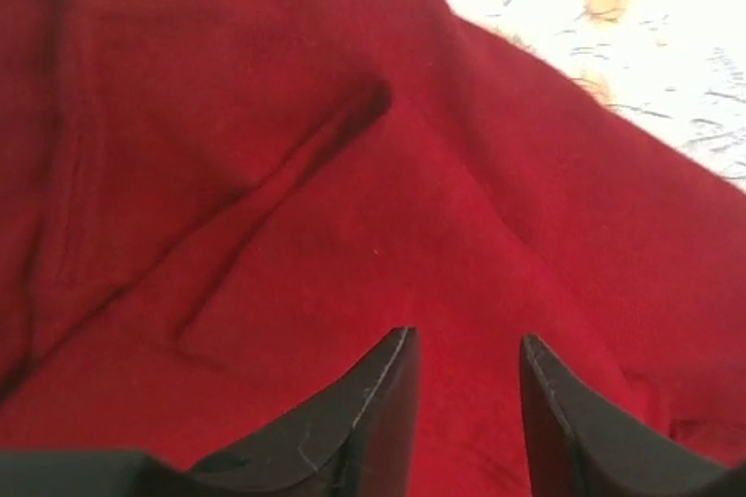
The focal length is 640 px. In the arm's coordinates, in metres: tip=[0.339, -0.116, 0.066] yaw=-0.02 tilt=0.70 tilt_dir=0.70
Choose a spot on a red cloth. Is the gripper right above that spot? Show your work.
Red cloth: at (248, 158)
Spot straight below the gripper: (385, 276)
Gap right in the image ≈ -0.032 m
Gap up in the image ≈ 0.038 m
Image right, in the arm's axes = (cos(yaw), sin(yaw)) = (cos(-0.02), sin(-0.02)) = (1.000, -0.020)
Image up, in the arm's axes = (-sin(yaw), cos(yaw)) = (0.020, 1.000)
Move = gap right * image right + gap up * image up = -0.032 * (1.000, -0.020) + 0.038 * (0.020, 1.000) = (-0.031, 0.039) m
New position = tip + move = (0.339, -0.116) + (-0.031, 0.039) = (0.308, -0.077) m
Length of the move = sqrt((-0.031)^2 + 0.039^2) = 0.050 m
Lined up (within 0.02 m)? 0.050 >= 0.02, so no
